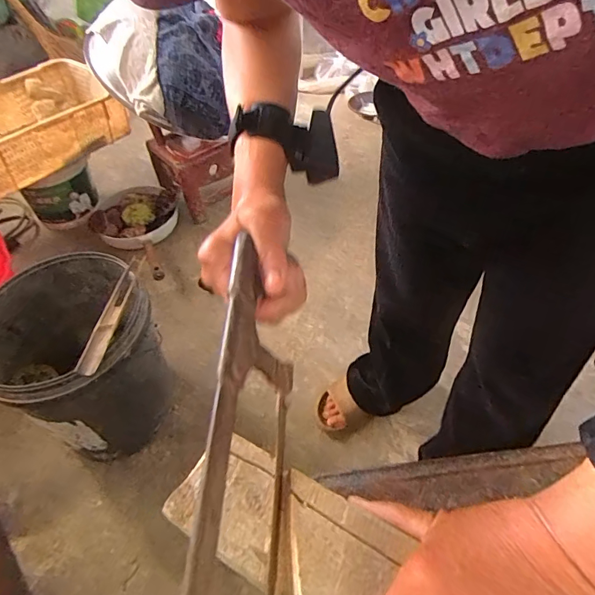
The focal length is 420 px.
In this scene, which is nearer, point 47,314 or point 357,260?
point 47,314

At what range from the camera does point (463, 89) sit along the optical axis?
22.1cm

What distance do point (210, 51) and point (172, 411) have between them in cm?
96.5

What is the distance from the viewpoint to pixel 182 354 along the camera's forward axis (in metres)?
1.071

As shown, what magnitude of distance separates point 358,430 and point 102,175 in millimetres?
1206

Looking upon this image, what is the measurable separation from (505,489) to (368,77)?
1.939 metres

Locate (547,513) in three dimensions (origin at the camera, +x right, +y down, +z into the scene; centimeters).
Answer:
(12.7, 10.8, 23.5)

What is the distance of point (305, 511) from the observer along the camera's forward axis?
0.873ft

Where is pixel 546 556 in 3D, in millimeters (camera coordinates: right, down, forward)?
(120, 124, 226)

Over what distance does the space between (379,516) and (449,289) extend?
43.6 centimetres

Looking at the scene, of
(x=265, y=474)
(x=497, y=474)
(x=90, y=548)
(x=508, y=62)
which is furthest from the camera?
(x=90, y=548)

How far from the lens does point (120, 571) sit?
32.70 inches

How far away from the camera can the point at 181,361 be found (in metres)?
1.063

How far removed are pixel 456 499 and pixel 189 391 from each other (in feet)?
2.721

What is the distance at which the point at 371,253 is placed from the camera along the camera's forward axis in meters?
1.281

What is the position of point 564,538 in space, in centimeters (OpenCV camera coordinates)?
(12.9, 11.5, 22.5)

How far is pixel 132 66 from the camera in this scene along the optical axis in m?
1.026

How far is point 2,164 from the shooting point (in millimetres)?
1041

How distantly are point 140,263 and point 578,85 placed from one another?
1230mm

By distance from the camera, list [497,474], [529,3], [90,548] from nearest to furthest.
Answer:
[529,3]
[497,474]
[90,548]

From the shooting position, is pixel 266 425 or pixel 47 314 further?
pixel 266 425

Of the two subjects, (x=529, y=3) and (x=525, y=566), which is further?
(x=525, y=566)

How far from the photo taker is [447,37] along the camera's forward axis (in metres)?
0.190
